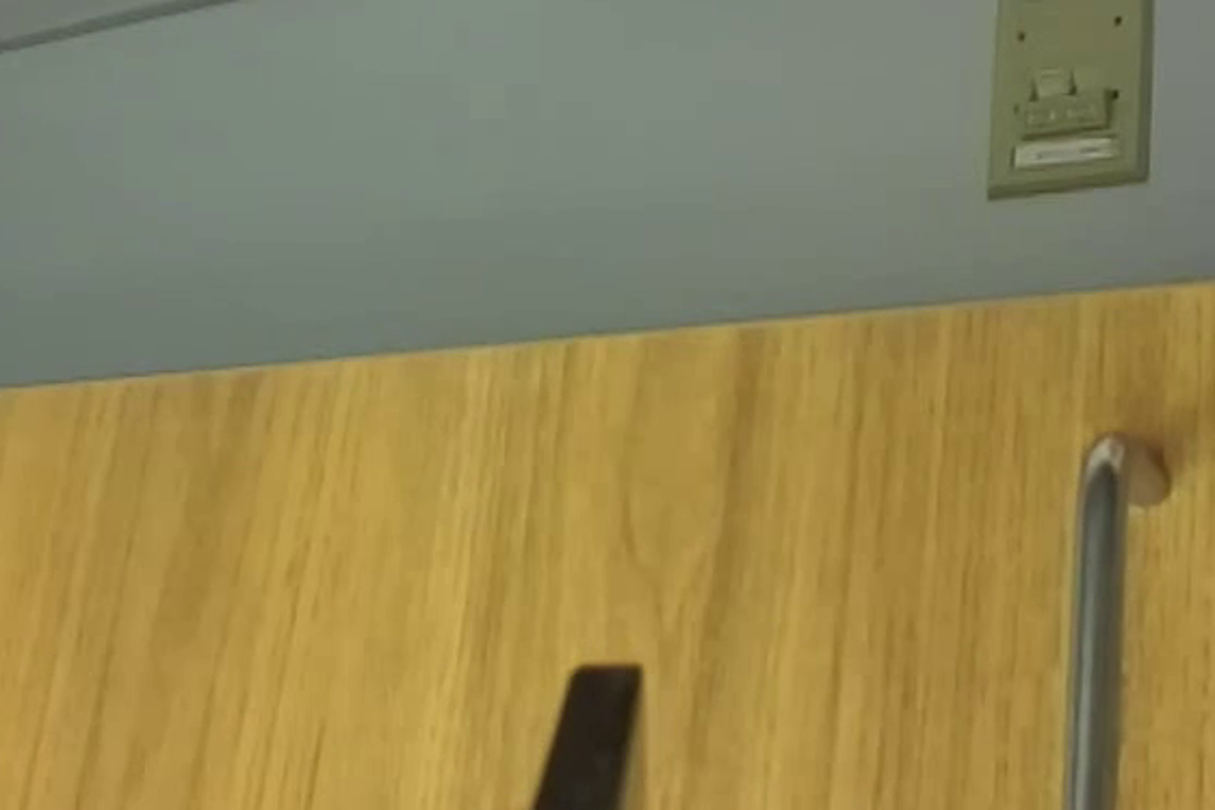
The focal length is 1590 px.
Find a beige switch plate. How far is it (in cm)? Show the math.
Position in the image: (1068, 1)
Opposite edges: (994, 67), (1150, 73)
Size in pixels = √((1150 − 994)² + (73 − 67)²) = 156 px
Actual size ≈ 6.9 cm
Distance = focal length × actual size ÷ size in pixels = 1590 × 6.9 ÷ 156 = 70.3 cm
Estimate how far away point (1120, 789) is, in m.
0.262
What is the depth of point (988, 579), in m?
0.282
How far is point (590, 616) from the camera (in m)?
0.318
